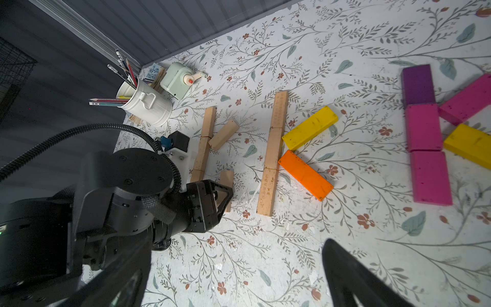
(1) How wide do my fingers need to spread to hold the orange block at (306, 175)?
Solution: 2.9 cm
(2) Which is at a greater distance from the camera, the yellow block at (309, 128) or the slanted tan block at (223, 135)?
Solution: the slanted tan block
(3) How far away does the purple block at (417, 84) sit from the point where this was shot?
Solution: 24.5 cm
